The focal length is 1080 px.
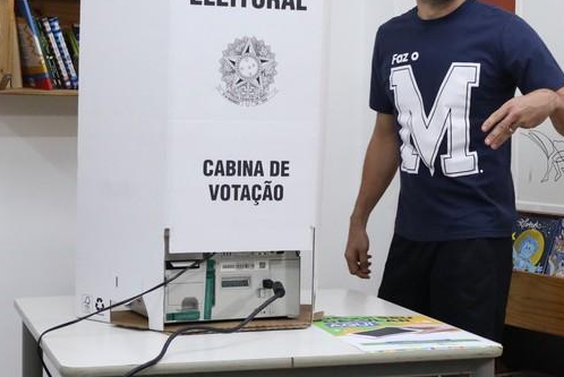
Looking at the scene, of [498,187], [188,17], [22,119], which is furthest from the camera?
[22,119]

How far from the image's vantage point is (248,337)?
2.01 m

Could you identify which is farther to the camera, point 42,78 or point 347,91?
point 347,91

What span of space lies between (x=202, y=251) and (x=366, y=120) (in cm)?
185

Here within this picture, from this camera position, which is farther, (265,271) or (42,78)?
(42,78)

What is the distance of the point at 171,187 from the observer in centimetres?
200

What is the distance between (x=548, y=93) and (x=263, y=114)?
728 mm

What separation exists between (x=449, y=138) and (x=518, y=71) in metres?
0.24

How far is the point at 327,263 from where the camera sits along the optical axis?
3.79m

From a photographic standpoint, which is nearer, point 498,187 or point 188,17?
point 188,17

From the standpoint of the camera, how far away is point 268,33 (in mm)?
2035

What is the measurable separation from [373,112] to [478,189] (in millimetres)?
1111

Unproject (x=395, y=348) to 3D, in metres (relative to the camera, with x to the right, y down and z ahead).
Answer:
(0.21, 0.29, 1.94)

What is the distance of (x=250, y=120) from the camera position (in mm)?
2040

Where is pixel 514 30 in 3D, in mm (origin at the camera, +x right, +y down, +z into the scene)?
(577, -393, 2645)

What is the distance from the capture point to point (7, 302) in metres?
3.27

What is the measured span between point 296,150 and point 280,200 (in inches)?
4.0

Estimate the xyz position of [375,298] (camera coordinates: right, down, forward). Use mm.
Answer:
(220, 259, 2540)

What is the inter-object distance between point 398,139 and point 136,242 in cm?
114

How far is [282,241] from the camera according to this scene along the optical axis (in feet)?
6.82

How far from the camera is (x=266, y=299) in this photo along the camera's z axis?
6.91 feet

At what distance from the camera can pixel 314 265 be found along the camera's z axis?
7.00ft

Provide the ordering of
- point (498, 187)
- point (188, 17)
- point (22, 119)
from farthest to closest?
point (22, 119)
point (498, 187)
point (188, 17)
